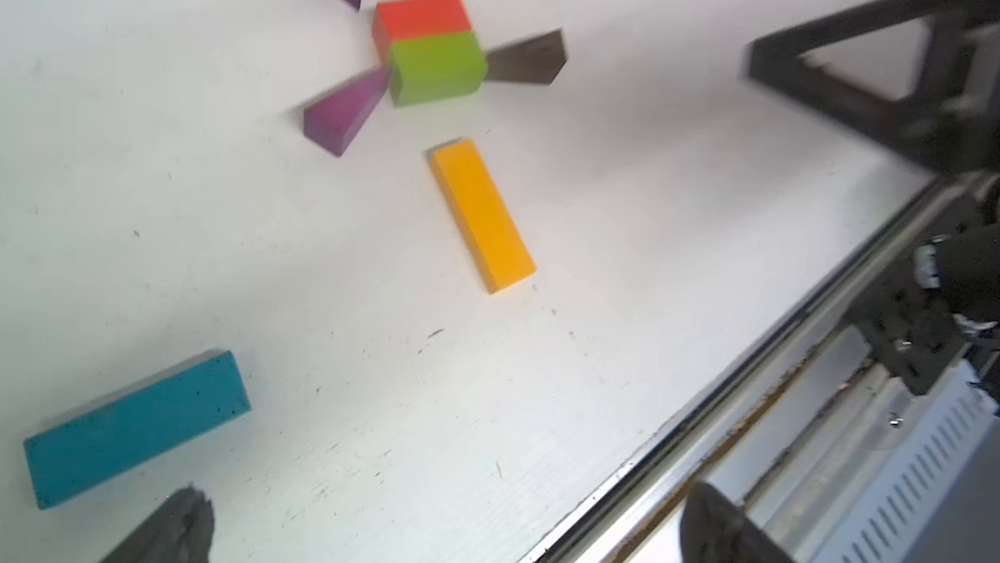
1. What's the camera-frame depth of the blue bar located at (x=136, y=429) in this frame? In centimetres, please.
That's 24.4 centimetres.
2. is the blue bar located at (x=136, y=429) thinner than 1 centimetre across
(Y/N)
N
